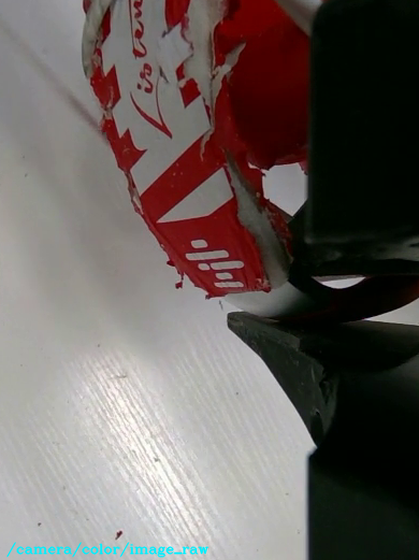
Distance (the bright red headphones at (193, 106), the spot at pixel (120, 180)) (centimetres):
21.1
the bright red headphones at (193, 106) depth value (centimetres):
7.5
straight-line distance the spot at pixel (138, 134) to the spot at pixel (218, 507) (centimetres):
24.9
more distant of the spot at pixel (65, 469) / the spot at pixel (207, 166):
spot at pixel (65, 469)
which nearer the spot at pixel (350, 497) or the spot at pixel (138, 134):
spot at pixel (350, 497)
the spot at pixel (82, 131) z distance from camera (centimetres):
27.3
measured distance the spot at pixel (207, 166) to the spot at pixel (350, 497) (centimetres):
5.9
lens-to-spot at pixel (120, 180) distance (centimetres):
27.5
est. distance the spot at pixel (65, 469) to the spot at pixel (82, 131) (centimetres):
21.0
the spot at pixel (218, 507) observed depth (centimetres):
26.4
